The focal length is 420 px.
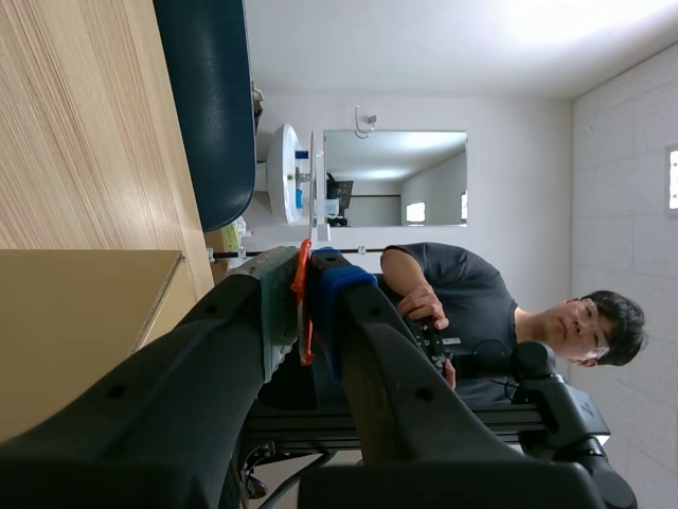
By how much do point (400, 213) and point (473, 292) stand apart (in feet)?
6.616

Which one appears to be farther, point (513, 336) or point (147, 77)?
point (513, 336)

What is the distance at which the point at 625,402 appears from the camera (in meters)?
2.269

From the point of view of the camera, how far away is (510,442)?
0.905m

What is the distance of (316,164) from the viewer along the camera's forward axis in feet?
8.987

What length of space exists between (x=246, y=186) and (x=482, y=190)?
2.425m

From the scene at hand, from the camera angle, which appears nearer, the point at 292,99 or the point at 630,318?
the point at 630,318

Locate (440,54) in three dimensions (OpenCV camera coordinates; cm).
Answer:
(49.3, -102.7, 214.0)

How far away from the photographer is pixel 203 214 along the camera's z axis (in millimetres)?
594

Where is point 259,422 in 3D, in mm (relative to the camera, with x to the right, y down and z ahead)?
(-179, 354, 858)

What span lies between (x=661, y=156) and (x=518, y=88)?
3.033ft

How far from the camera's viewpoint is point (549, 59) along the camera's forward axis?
7.109 feet

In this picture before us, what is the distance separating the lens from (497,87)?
2.570 metres

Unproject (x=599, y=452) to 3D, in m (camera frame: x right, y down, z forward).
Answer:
(0.507, 0.399, 0.817)

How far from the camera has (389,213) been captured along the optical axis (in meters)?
3.086

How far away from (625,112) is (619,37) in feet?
1.670

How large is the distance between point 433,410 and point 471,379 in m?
1.027

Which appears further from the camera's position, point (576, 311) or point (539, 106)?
point (539, 106)

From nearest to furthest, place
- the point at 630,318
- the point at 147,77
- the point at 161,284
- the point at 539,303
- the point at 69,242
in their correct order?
the point at 161,284 → the point at 69,242 → the point at 147,77 → the point at 630,318 → the point at 539,303

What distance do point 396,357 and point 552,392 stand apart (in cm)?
97.5

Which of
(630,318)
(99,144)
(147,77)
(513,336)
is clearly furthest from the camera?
(513,336)

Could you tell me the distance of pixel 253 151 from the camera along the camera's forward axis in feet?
1.997

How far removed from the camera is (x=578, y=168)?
2.682m
